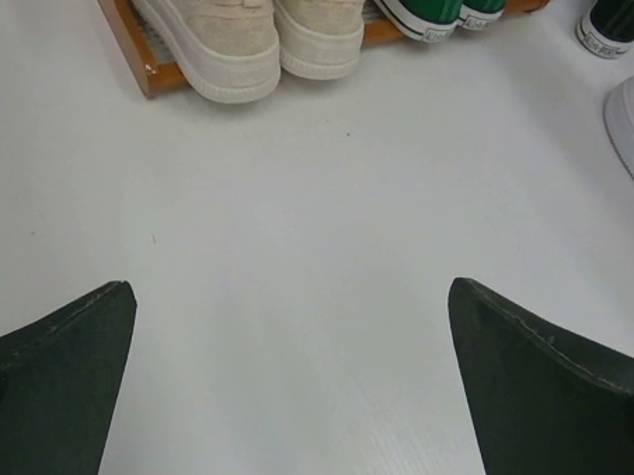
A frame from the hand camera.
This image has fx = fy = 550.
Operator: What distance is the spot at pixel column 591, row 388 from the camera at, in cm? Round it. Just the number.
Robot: 8
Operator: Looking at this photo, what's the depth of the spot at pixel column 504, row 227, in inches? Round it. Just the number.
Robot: 19
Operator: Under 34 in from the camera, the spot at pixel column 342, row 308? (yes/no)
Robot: Yes.
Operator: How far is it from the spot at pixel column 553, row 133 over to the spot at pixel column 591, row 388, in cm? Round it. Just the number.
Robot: 54
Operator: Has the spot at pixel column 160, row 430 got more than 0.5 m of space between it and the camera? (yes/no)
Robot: No.
